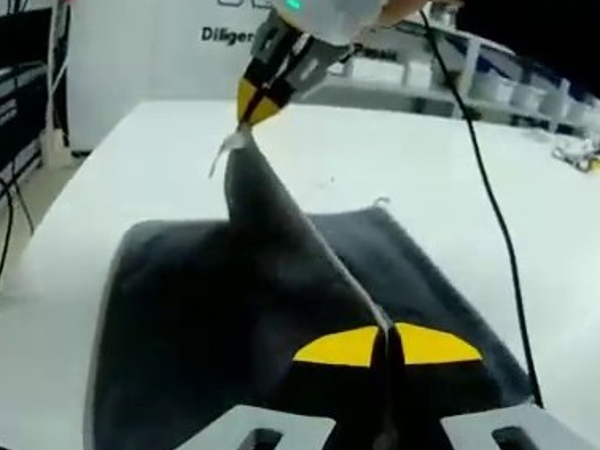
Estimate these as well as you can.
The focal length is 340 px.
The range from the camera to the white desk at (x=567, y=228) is 505 mm.
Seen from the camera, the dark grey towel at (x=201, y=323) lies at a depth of 286 mm.
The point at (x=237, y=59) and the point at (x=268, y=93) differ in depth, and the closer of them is the point at (x=268, y=93).
